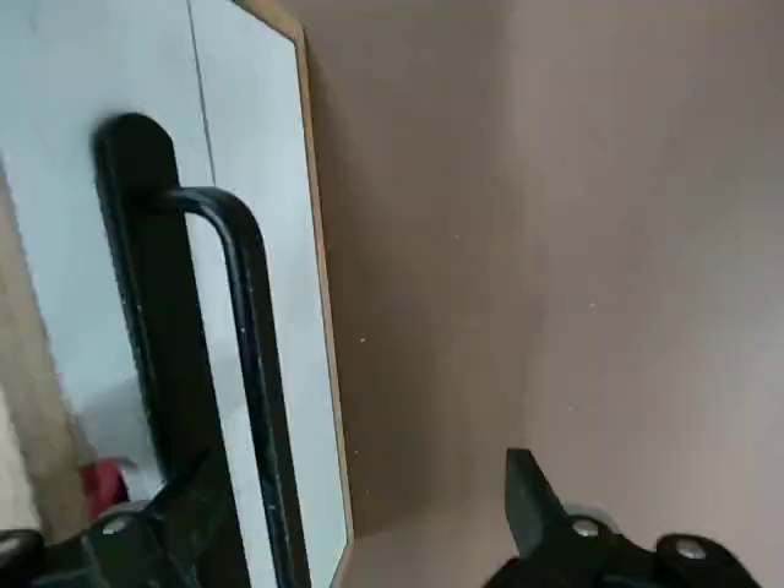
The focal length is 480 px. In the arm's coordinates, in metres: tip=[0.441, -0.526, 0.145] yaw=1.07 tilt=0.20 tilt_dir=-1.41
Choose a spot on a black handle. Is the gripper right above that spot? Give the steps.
Black handle: pixel (145, 202)
Spot straight below the gripper: (421, 326)
Gap right in the picture ≈ -0.058 m
Gap up in the picture ≈ 0.082 m
Picture right, in the arm's axes = (cos(yaw), sin(yaw)) = (cos(1.07), sin(1.07)) = (0.480, 0.877)
Picture up, in the arm's axes = (-sin(yaw), cos(yaw)) = (-0.877, 0.480)
Move = gap right × picture right + gap up × picture up = -0.058 × (0.480, 0.877) + 0.082 × (-0.877, 0.480) = (-0.100, -0.012) m
Goal = tip + move = (0.441, -0.526) + (-0.100, -0.012) = (0.341, -0.538) m
Distance to move = √((-0.100)² + (-0.012)²) = 0.101 m
Lined up (within 0.02 m)? 0.101 ≥ 0.02, so no
